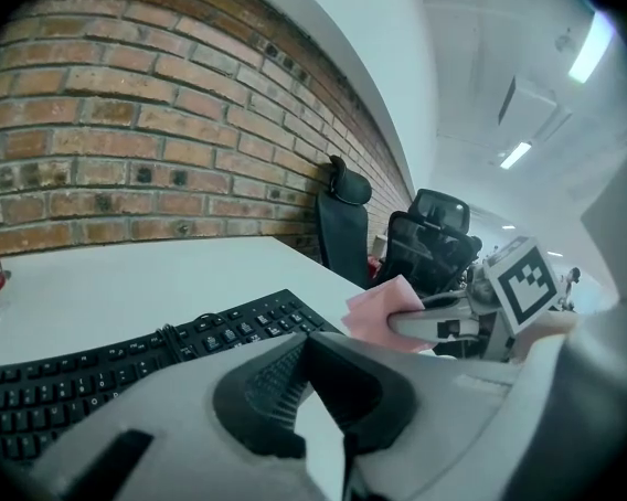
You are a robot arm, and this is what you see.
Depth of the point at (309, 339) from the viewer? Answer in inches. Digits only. 3.9
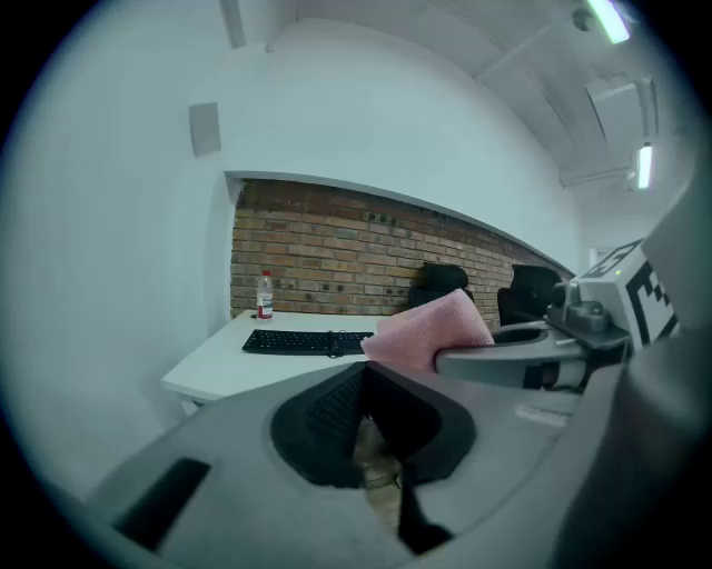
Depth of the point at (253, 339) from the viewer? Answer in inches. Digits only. 18.1
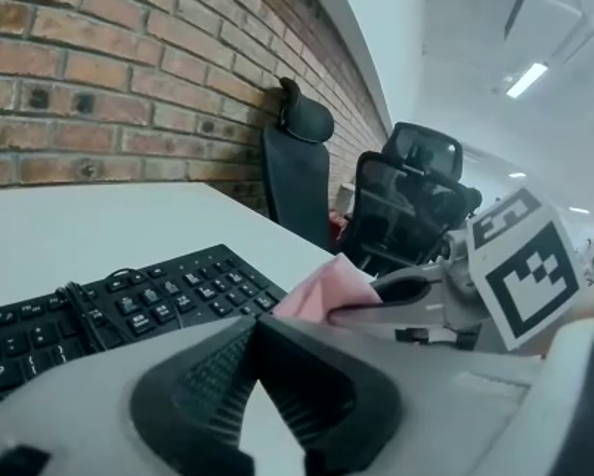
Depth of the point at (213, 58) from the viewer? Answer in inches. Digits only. 15.2
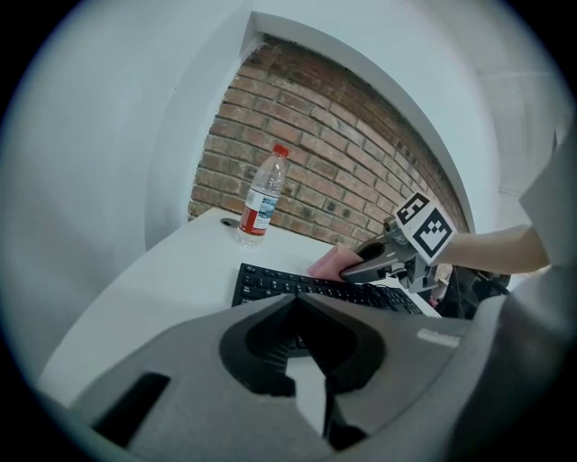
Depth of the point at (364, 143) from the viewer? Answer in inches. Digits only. 18.1
